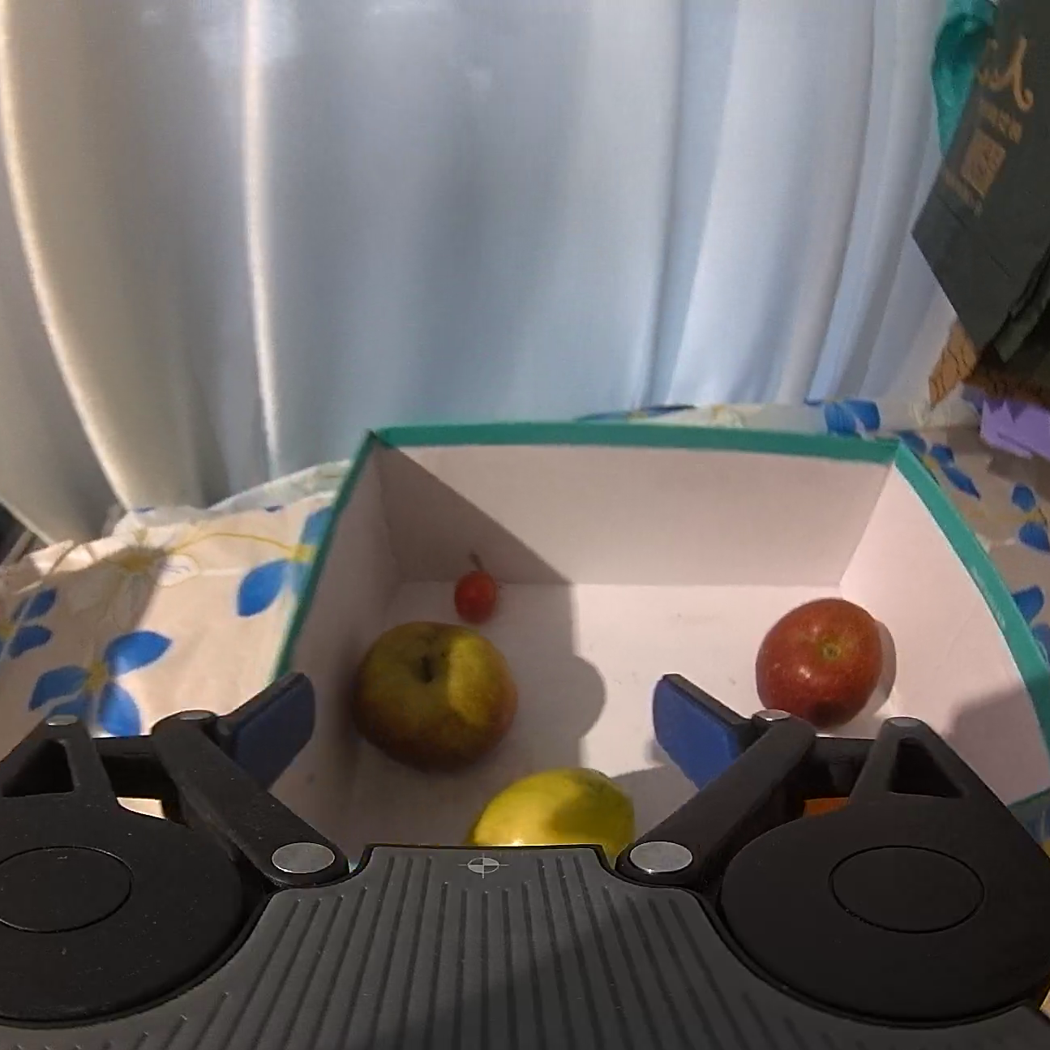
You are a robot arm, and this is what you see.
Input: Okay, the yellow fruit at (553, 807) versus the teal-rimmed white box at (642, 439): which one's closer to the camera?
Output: yellow fruit
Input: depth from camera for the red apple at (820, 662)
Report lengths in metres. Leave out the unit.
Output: 0.240
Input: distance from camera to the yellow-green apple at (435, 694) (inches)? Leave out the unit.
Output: 9.1
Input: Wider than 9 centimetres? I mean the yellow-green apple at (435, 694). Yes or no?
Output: No.
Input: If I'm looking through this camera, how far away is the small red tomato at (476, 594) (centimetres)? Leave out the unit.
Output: 32.2
